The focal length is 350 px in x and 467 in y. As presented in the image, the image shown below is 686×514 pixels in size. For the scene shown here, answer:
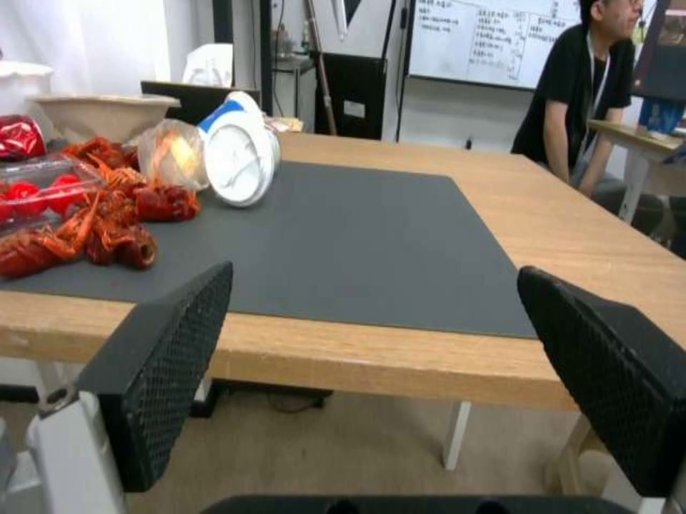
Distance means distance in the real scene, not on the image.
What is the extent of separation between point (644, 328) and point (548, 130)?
6.095ft

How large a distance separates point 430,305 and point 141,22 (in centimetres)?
77.8

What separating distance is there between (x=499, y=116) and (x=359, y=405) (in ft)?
7.618

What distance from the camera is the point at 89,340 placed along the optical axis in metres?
0.243

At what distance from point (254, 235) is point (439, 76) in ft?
7.952

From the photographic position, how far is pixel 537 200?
51.1 centimetres

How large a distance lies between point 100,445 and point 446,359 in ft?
0.692

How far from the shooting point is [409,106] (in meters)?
2.769

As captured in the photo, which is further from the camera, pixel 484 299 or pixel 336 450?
pixel 336 450

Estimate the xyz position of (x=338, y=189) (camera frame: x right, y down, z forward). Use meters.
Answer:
(-0.010, -0.080, 0.510)

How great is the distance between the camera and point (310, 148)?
0.709 metres

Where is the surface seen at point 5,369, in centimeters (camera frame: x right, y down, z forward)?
(-107.4, 25.3, 108.8)

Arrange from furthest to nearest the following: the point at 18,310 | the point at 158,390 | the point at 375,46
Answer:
the point at 375,46 → the point at 18,310 → the point at 158,390

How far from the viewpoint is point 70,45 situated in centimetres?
76.8

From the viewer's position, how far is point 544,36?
2.383 m

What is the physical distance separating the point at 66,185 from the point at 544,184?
67.0 centimetres

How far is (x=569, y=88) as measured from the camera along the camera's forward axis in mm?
1569

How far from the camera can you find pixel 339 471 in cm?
103.3

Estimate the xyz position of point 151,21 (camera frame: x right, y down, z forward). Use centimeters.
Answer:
(-41.0, -38.3, 72.4)

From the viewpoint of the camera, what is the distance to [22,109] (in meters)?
0.509

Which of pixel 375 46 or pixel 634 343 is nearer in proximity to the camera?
pixel 634 343

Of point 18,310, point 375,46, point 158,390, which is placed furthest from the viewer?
point 375,46
